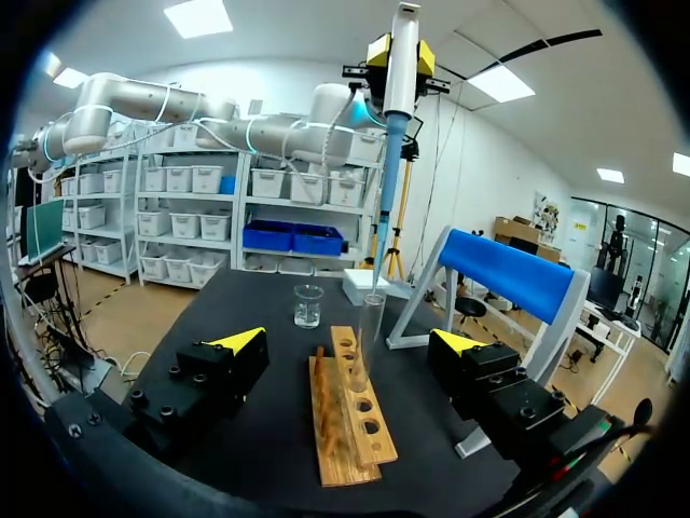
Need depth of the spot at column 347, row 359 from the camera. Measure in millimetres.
Around 289 millimetres
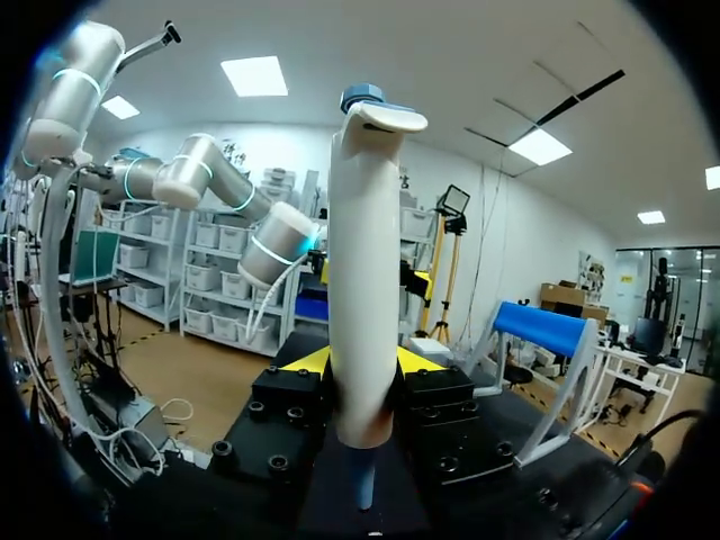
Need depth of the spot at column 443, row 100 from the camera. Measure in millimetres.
Around 1711 millimetres
